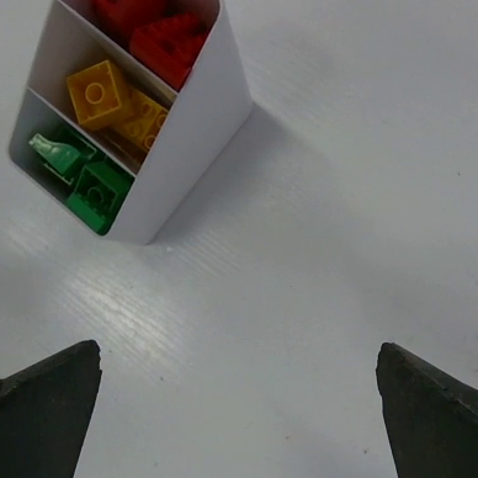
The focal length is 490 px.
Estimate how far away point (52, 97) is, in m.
0.311
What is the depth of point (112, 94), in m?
0.311
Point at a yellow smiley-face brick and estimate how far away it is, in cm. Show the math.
Pixel: (100, 93)
Opposite edges: (73, 103), (129, 86)
Apparent span = sqrt((129 - 73)^2 + (103 - 86)^2) = 59 px
Actual span: about 3.7 cm
Distance = focal length * actual span / apparent span = 490 * 3.7 / 59 = 30.7 cm
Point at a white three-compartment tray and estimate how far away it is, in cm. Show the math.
Pixel: (212, 105)
Opposite edges: (29, 80), (230, 137)
Apparent span = sqrt((230 - 29)^2 + (137 - 80)^2) = 209 px
Actual span: about 13.6 cm
Distance = focal length * actual span / apparent span = 490 * 13.6 / 209 = 31.9 cm
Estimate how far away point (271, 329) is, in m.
0.366
